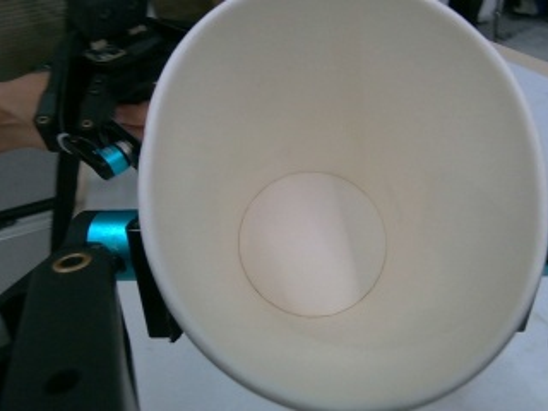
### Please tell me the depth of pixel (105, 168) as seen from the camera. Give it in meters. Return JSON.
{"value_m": 0.203}

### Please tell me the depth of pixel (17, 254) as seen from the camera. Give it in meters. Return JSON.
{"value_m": 1.474}

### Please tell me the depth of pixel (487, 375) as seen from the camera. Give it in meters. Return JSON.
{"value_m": 0.185}

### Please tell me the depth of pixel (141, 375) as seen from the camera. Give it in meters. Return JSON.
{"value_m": 0.219}

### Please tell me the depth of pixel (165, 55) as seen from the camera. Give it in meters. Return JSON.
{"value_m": 0.247}

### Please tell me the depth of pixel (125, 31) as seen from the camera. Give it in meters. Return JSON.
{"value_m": 0.242}

